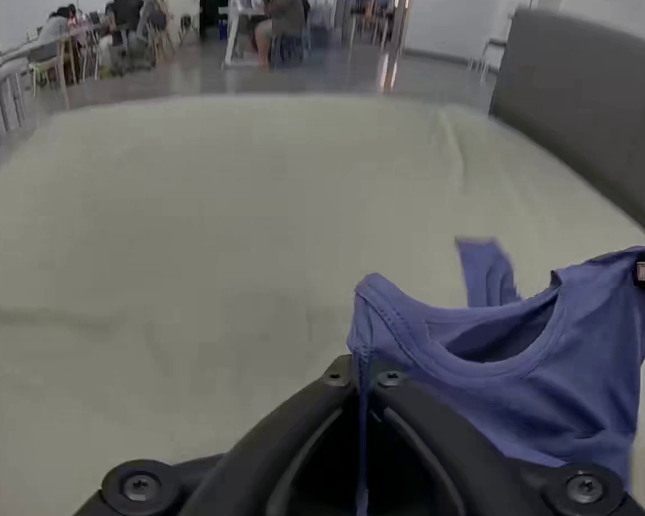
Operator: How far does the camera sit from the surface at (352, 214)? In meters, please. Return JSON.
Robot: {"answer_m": 0.541}
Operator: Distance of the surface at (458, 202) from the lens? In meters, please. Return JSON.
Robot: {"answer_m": 0.596}
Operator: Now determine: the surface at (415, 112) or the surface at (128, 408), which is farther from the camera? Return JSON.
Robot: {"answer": "surface at (415, 112)"}
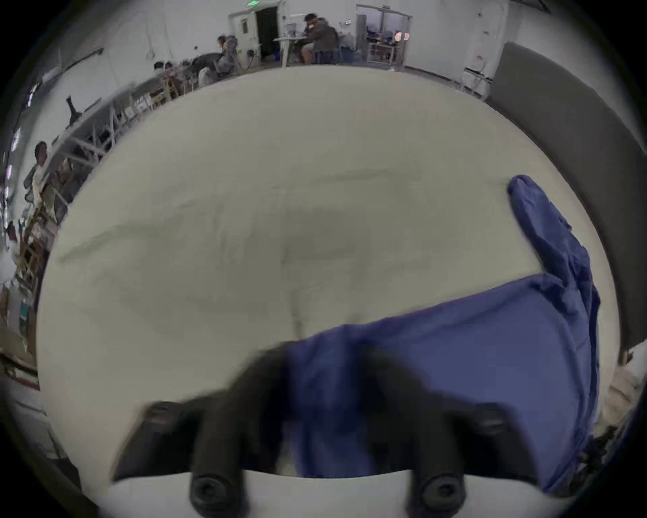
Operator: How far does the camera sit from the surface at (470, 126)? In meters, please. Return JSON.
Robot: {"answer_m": 0.316}
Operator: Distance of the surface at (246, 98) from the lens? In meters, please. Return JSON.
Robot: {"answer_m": 0.332}
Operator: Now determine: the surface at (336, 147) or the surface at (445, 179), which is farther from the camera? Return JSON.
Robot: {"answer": "surface at (336, 147)"}
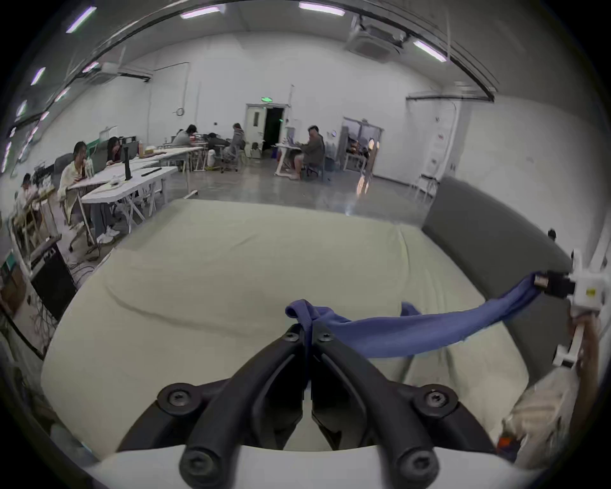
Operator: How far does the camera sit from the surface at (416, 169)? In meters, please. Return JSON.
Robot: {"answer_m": 6.626}
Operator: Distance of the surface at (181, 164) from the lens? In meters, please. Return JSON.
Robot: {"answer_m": 3.608}
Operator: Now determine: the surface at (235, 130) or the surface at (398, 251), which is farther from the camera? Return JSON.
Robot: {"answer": "surface at (235, 130)"}
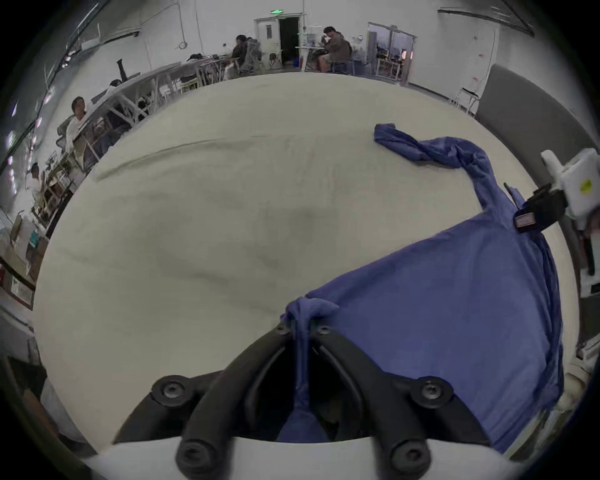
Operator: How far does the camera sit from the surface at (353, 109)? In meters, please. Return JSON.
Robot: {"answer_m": 0.299}
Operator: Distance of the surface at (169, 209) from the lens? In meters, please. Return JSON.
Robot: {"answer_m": 0.161}
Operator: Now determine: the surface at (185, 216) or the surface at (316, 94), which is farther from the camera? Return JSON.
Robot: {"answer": "surface at (316, 94)"}
